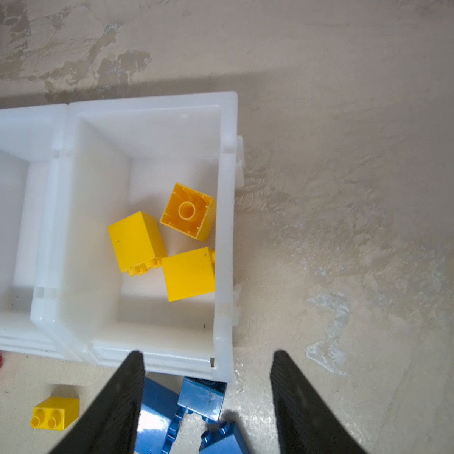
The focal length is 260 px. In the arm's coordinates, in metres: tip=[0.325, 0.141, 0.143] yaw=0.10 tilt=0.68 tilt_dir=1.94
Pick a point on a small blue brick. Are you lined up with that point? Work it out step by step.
Small blue brick: at (203, 393)
Going straight down, the gripper lands at: (224, 336)
Offset right in the picture ≈ -0.024 m
Offset up in the picture ≈ -0.048 m
Picture right, in the arm's axes = (cos(yaw), sin(yaw)) = (cos(0.10), sin(0.10)) = (0.995, 0.100)
Picture up, in the arm's axes = (-sin(yaw), cos(yaw)) = (-0.100, 0.995)
Move = offset right × picture right + offset up × picture up = -0.024 × (0.995, 0.100) + (-0.048) × (-0.100, 0.995) = (-0.019, -0.050) m
New position = tip + move = (0.325, 0.141) + (-0.019, -0.050) = (0.306, 0.091) m
Length of the move = √((-0.019)² + (-0.050)²) = 0.053 m
Lined up (within 0.02 m)? 0.053 ≥ 0.02, so no
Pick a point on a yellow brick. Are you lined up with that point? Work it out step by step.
Yellow brick: at (188, 267)
Going straight down, the gripper lands at: (224, 336)
Offset right in the picture ≈ -0.034 m
Offset up in the picture ≈ 0.037 m
Picture right, in the arm's axes = (cos(yaw), sin(yaw)) = (cos(0.10), sin(0.10)) = (0.995, 0.100)
Picture up, in the arm's axes = (-sin(yaw), cos(yaw)) = (-0.100, 0.995)
Move = offset right × picture right + offset up × picture up = -0.034 × (0.995, 0.100) + 0.037 × (-0.100, 0.995) = (-0.038, 0.033) m
New position = tip + move = (0.325, 0.141) + (-0.038, 0.033) = (0.287, 0.174) m
Length of the move = √((-0.038)² + 0.033²) = 0.050 m
Lined up (within 0.02 m)? 0.050 ≥ 0.02, so no
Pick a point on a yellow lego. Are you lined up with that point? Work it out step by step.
Yellow lego: at (190, 210)
Going straight down, the gripper lands at: (224, 336)
Offset right in the picture ≈ -0.031 m
Offset up in the picture ≈ 0.079 m
Picture right, in the arm's axes = (cos(yaw), sin(yaw)) = (cos(0.10), sin(0.10)) = (0.995, 0.100)
Picture up, in the arm's axes = (-sin(yaw), cos(yaw)) = (-0.100, 0.995)
Move = offset right × picture right + offset up × picture up = -0.031 × (0.995, 0.100) + 0.079 × (-0.100, 0.995) = (-0.039, 0.076) m
New position = tip + move = (0.325, 0.141) + (-0.039, 0.076) = (0.286, 0.217) m
Length of the move = √((-0.039)² + 0.076²) = 0.085 m
Lined up (within 0.02 m)? 0.085 ≥ 0.02, so no
